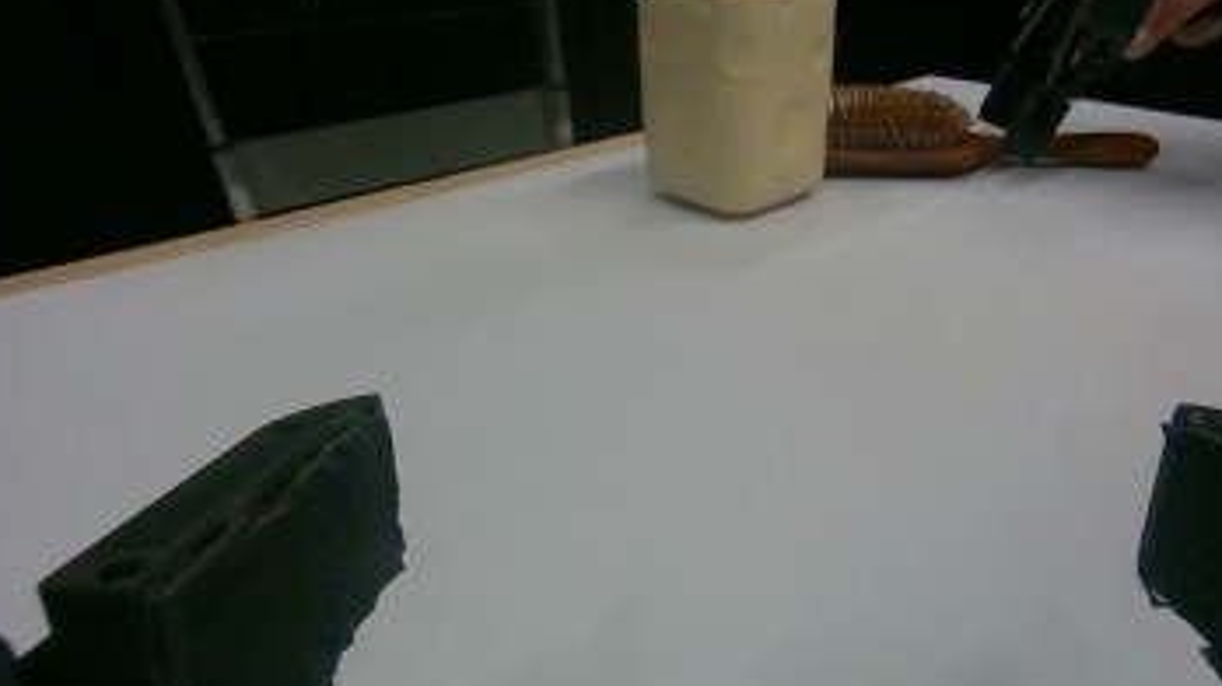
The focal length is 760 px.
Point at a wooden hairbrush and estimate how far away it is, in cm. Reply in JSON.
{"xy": [901, 131], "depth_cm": 45.4}
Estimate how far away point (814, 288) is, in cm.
33.9
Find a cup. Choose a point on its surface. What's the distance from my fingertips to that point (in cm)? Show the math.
Where the fingertips would meet: at (761, 450), depth ≈ 11.4 cm
Cup: at (737, 33), depth ≈ 35.6 cm
Forward = object depth - fingertip depth = 35.6 - 11.4 = 24.2 cm
Right of the fingertips ≈ 0.9 cm
Down from the fingertips ≈ -18.0 cm
Total distance = sqrt(forward^2 + right^2 + down^2) = sqrt(24.2^2 + 0.9^2 + (-18.0)^2) = 30.2 cm
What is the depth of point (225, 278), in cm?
36.7
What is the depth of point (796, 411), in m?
0.259
